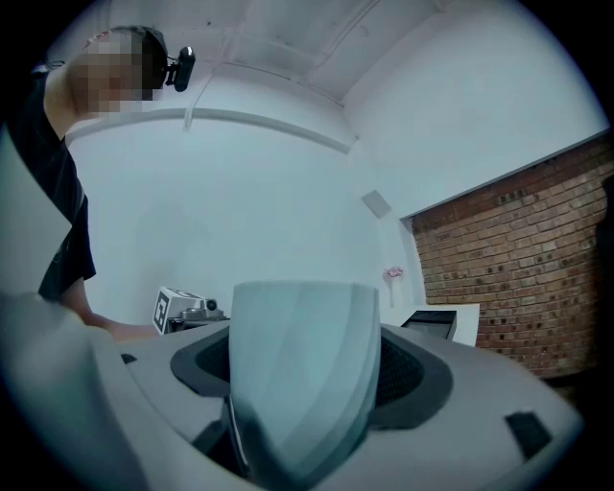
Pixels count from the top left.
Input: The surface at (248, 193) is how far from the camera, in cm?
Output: About 62 cm.
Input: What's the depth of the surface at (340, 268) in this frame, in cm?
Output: 78 cm or so.
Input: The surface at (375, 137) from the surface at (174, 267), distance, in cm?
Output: Roughly 158 cm.
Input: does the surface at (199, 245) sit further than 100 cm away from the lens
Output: No
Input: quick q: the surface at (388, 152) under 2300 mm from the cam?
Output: Yes
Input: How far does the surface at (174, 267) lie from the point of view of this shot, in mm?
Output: 415 mm from the camera.
